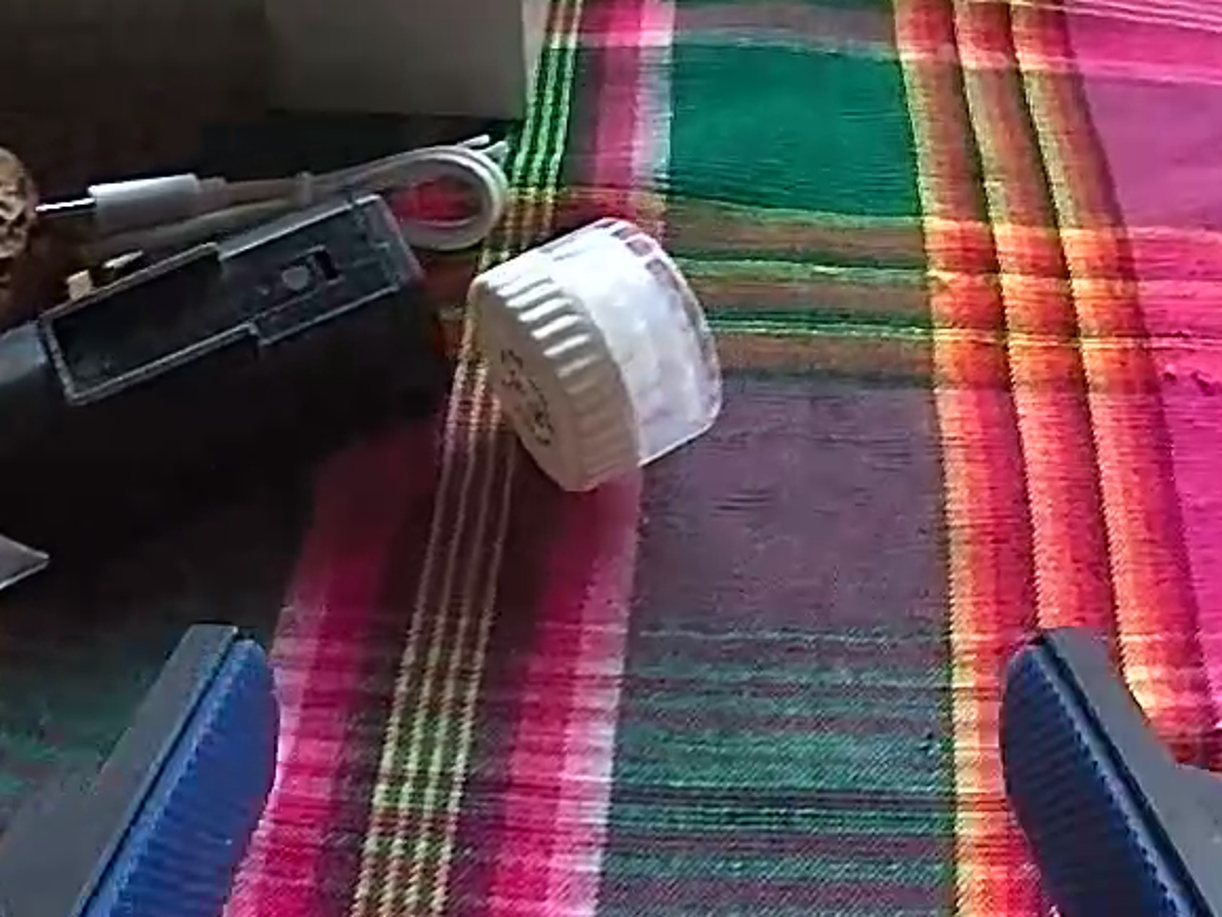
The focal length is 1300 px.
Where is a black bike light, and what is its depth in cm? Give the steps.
Position in the image: (255, 346)
Endpoints: (120, 283), (212, 492)
Apparent size = √((212 - 120)² + (492 - 283)²) = 228 px
Physical size ≈ 2.6 cm
Distance = focal length × physical size / apparent size = 1300 × 2.6 / 228 = 14.8 cm
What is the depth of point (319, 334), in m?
0.144
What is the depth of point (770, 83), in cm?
19.8
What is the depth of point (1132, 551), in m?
0.146
